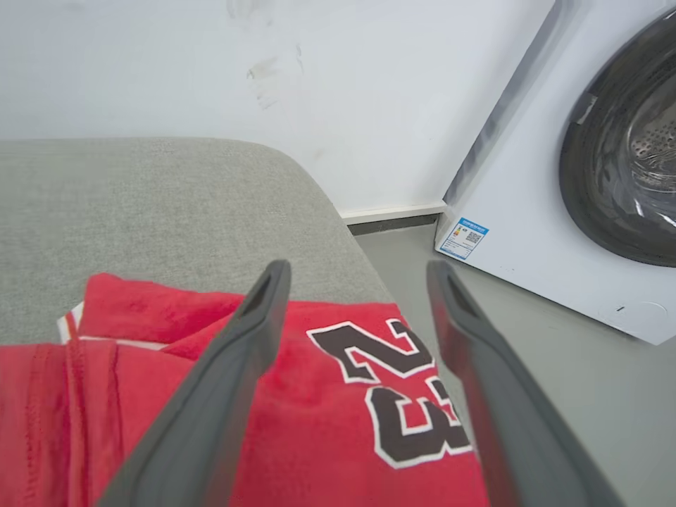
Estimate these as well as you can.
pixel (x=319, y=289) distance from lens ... 252 mm
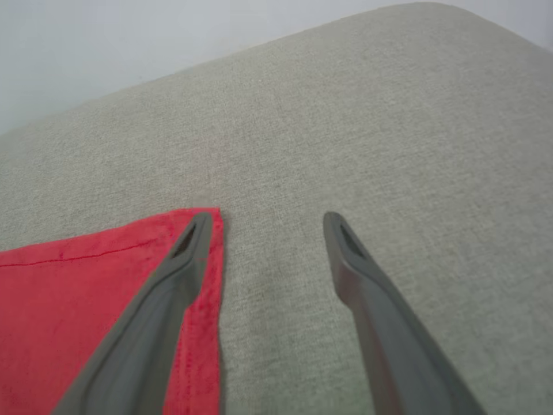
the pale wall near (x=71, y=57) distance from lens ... 453 mm
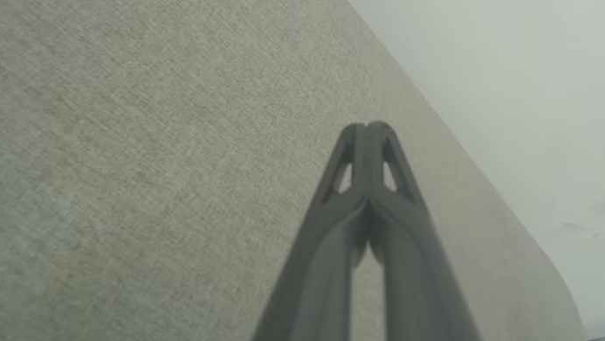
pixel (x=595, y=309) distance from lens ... 1008 mm
